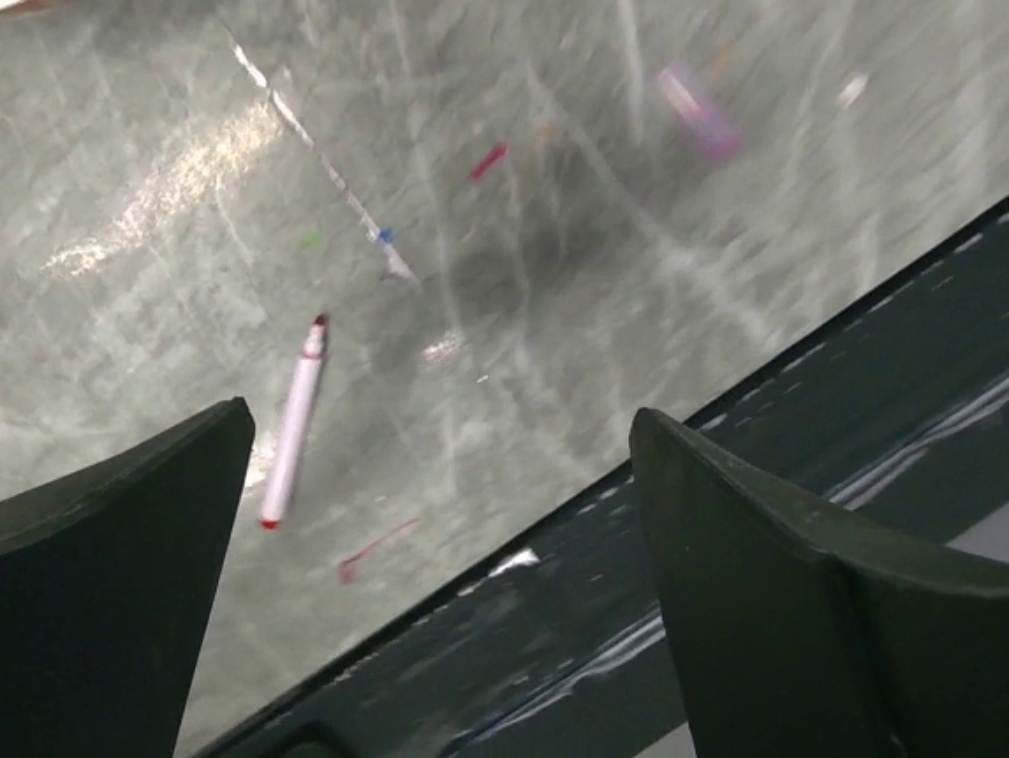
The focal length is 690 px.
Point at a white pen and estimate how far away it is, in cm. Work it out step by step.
Pixel: (296, 415)
Opposite edges: (269, 528), (319, 315)
Apparent size = √((319 − 269)² + (528 − 315)²) = 219 px
Real size ≈ 8.5 cm
Depth = focal length × real size ÷ apparent size = 690 × 8.5 ÷ 219 = 26.8 cm
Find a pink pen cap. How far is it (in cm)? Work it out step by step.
Pixel: (719, 140)
Opposite edges: (663, 69), (731, 154)
Apparent size = √((731 − 663)² + (154 − 69)²) = 109 px
Real size ≈ 4.0 cm
Depth = focal length × real size ÷ apparent size = 690 × 4.0 ÷ 109 = 25.3 cm
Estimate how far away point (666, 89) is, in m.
0.24
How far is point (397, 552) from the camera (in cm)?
28.2
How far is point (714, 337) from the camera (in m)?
0.27
